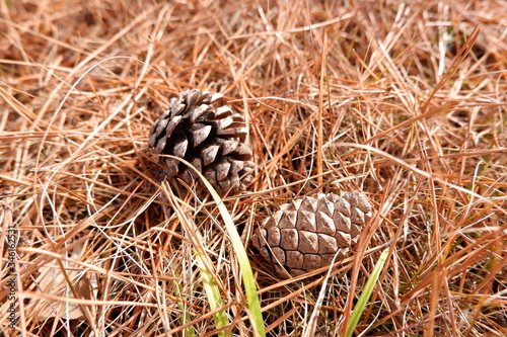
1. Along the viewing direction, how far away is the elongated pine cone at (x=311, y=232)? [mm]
I'd say 188 millimetres.
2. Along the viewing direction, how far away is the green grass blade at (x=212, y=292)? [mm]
I'd say 180 millimetres.
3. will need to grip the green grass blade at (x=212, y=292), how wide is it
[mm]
I'd put it at 6 millimetres.
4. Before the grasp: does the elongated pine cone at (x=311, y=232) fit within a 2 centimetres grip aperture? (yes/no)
no
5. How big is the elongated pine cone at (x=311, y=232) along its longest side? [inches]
Best guess, 2.0 inches.
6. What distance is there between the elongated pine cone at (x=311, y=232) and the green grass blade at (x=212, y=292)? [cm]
Roughly 4.8 centimetres in a straight line.
